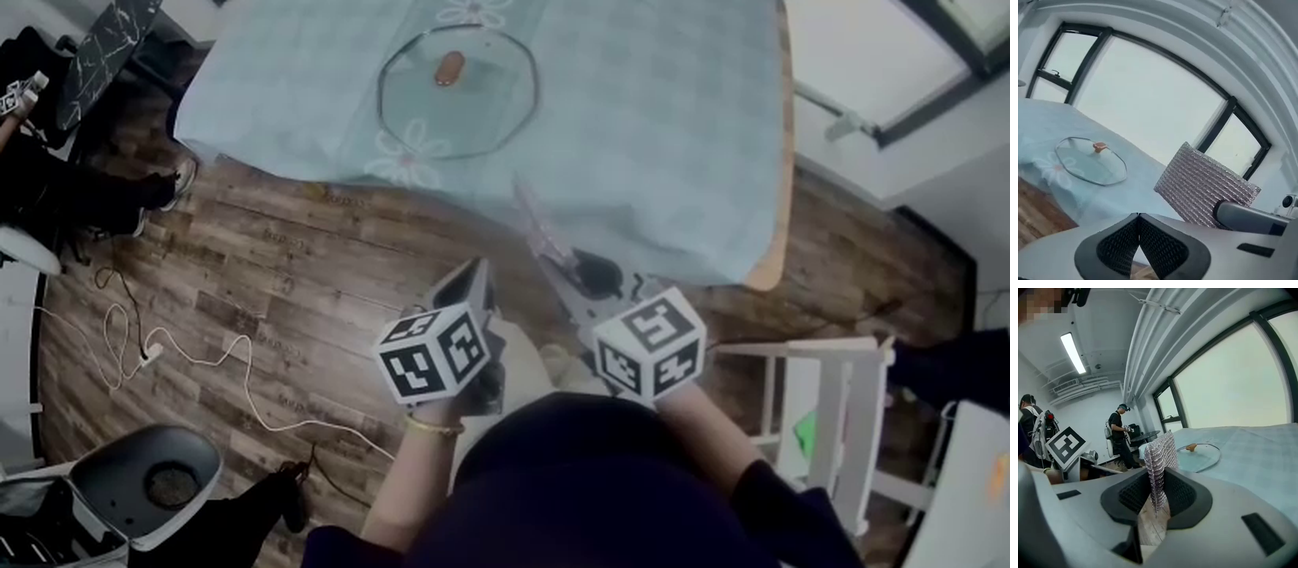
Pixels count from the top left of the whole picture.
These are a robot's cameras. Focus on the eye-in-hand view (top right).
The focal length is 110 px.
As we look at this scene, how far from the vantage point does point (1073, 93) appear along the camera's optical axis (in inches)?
44.79

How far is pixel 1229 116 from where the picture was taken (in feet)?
4.10

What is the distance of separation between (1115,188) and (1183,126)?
1.13 metres

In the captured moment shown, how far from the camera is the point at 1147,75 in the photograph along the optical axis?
1.24 metres

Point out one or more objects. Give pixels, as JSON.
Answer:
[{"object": "wide window", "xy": [1145, 108]}]

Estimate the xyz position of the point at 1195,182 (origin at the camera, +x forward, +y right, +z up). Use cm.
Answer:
(13.9, 5.1, -5.4)

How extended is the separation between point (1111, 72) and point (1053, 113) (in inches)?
37.51

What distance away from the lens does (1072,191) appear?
0.22 m

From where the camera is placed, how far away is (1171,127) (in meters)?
1.32

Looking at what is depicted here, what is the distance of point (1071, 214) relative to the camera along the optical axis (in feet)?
0.69

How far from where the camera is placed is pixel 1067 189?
21.3 cm

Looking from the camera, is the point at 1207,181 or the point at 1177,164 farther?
the point at 1177,164

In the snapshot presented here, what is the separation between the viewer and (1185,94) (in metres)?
1.28

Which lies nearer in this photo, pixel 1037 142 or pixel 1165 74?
pixel 1037 142

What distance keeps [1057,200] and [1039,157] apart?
14.0cm

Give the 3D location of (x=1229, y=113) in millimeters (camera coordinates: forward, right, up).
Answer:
(1244, 839, 330)

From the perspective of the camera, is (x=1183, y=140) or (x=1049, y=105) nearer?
(x=1049, y=105)

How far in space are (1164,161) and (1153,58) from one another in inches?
48.91
